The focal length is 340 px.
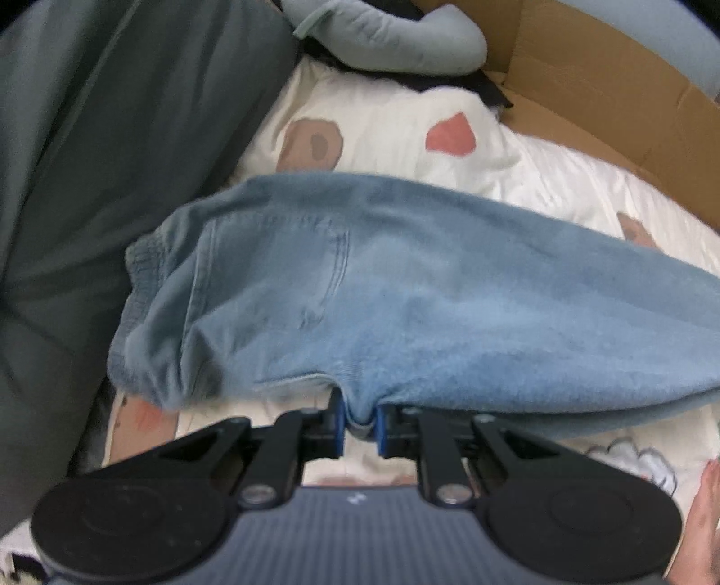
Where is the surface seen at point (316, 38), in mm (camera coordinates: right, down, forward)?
(-45, -365, 332)

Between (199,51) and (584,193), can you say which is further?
(584,193)

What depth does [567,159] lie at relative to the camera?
0.360 m

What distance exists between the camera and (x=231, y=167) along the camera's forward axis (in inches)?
14.15

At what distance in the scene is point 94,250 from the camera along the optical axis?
0.291 metres

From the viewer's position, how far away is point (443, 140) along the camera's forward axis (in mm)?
338

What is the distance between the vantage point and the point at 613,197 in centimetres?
34.0

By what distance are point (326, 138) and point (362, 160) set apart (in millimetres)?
55

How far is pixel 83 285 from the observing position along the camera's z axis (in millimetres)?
288

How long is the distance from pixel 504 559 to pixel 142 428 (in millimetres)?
363

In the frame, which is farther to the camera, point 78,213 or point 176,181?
point 176,181

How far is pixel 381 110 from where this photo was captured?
1.129 ft

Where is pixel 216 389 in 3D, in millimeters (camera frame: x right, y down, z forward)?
(-118, 68, 274)

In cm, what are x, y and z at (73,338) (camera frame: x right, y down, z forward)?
(-32.1, 3.0, 28.9)

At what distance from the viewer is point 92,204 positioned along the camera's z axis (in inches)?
10.73

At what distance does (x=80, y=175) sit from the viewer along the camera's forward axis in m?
0.247

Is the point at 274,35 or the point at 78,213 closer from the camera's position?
the point at 78,213

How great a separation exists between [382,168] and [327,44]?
0.198 metres

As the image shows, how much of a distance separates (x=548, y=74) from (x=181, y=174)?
58.5cm

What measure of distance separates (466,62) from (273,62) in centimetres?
25.9

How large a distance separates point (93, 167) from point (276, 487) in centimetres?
38.0
